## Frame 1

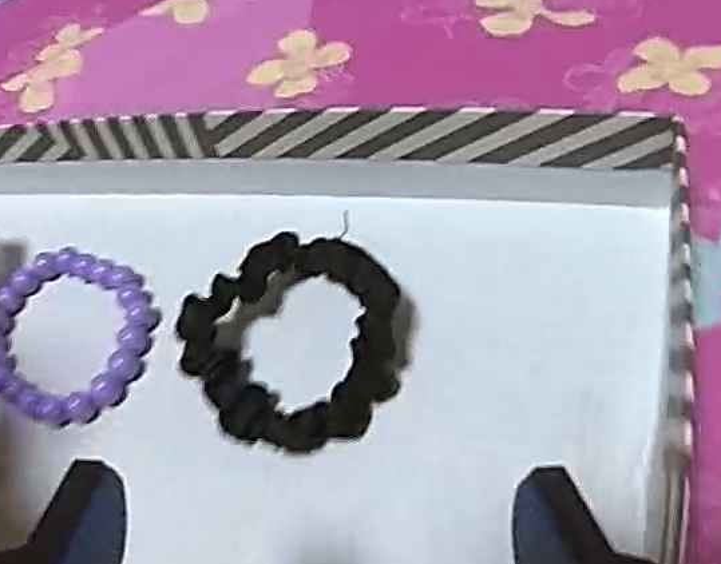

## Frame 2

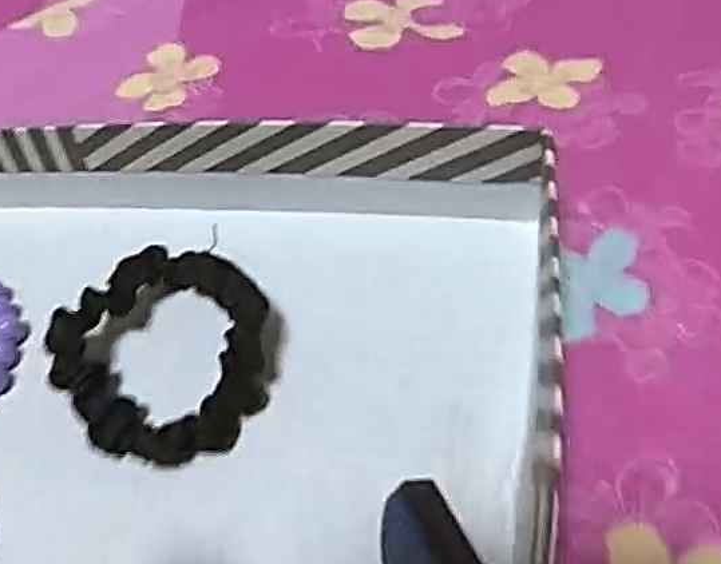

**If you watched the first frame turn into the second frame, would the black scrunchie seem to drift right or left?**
Left.

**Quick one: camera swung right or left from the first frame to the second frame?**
Right.

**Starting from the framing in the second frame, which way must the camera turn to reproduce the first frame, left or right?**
Left.

